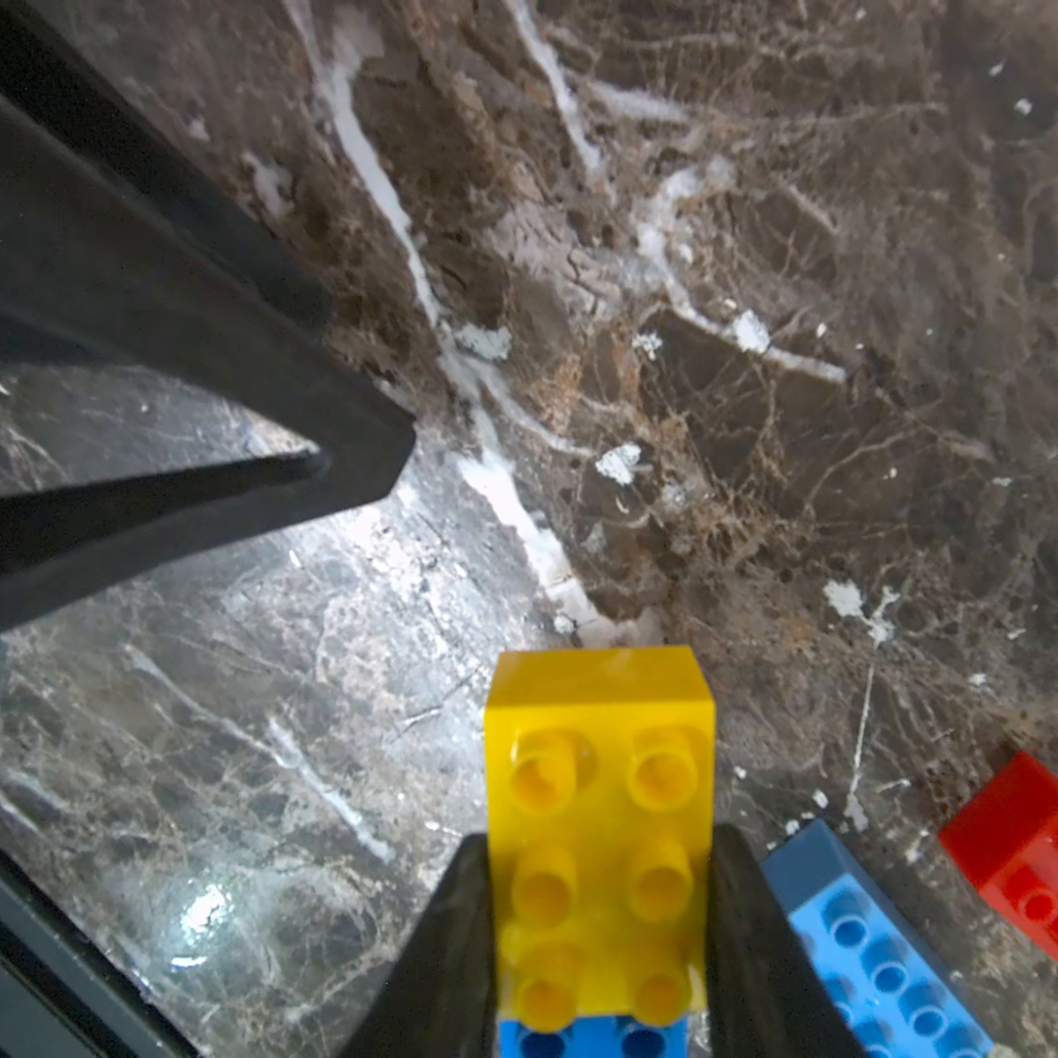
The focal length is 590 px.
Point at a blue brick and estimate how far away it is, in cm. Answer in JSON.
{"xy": [877, 967], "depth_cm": 13.9}
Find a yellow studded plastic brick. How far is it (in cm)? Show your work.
Position in the image: (600, 721)
Edge pixels: (490, 843), (710, 837)
Size in the image = sqrt((710 - 490)^2 + (843 - 837)^2) = 220 px
Actual size: about 3.1 cm
Depth = focal length * actual size / size in the image = 590 * 3.1 / 220 = 8.3 cm
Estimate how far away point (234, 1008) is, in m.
0.169
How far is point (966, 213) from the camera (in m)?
0.128
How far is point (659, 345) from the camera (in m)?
0.133
